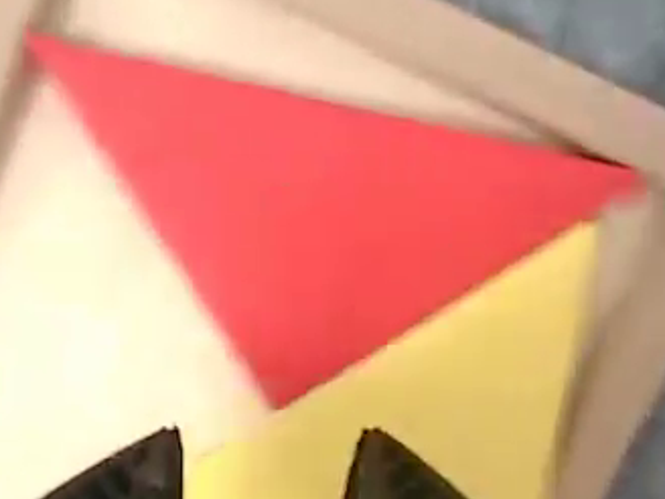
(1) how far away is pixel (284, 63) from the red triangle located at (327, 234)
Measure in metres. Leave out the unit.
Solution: 0.028
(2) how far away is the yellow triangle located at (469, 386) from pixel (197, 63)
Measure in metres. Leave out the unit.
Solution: 0.068
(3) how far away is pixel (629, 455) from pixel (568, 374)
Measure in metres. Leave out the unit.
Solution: 0.021
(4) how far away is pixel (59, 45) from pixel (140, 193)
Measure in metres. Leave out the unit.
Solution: 0.026
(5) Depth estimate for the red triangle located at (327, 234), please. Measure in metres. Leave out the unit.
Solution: 0.147
